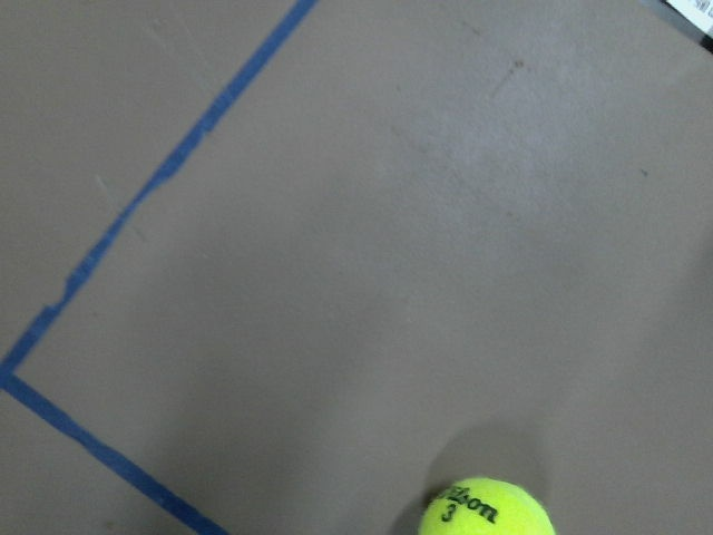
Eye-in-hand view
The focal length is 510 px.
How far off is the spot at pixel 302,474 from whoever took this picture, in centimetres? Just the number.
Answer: 28.9
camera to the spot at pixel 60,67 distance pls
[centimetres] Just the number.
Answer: 29.9
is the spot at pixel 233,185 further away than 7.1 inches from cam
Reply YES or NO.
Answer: YES.
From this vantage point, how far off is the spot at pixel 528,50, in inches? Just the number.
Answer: 12.2
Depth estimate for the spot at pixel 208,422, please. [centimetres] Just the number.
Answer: 28.9
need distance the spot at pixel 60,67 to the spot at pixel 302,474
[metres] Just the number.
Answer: 0.273
